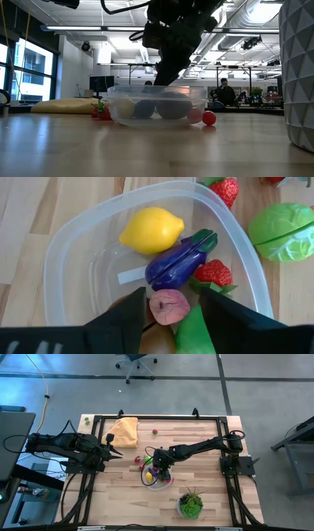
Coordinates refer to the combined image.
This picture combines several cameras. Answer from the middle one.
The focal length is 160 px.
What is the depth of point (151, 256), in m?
0.173
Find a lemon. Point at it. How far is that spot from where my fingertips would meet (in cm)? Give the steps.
Where the fingertips would meet: pixel (175, 293), depth ≈ 10.9 cm
Lemon: pixel (150, 229), depth ≈ 13.6 cm
Ahead = object depth − fingertip depth = 13.6 − 10.9 = 2.7 cm
Right of the fingertips ≈ -1.8 cm
Down from the fingertips ≈ -5.0 cm
Straight-line distance = √(ahead² + right² + down²) = √(2.7² + (-1.8)² + (-5.0)²) = 6.0 cm
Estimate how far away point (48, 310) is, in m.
0.184
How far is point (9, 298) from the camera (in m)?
0.196
